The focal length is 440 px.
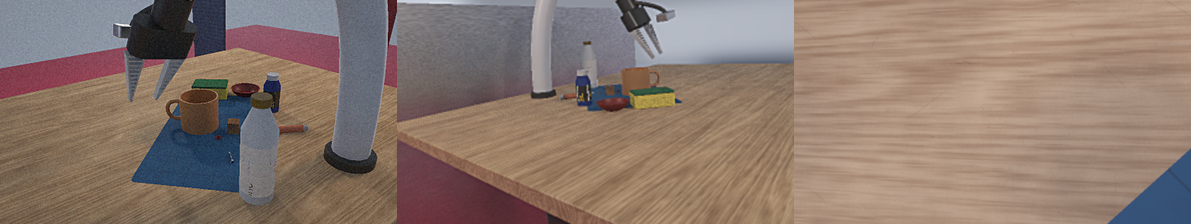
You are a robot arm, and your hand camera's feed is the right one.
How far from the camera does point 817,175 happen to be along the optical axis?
0.25m

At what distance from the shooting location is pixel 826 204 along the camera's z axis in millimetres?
245

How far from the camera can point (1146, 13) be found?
214 millimetres

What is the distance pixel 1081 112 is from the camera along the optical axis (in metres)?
0.22

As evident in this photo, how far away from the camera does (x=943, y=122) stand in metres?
0.23

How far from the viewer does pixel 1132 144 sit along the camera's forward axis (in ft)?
0.69

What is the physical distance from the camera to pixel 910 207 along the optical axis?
23.5 centimetres

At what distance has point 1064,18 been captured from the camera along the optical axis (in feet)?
0.73
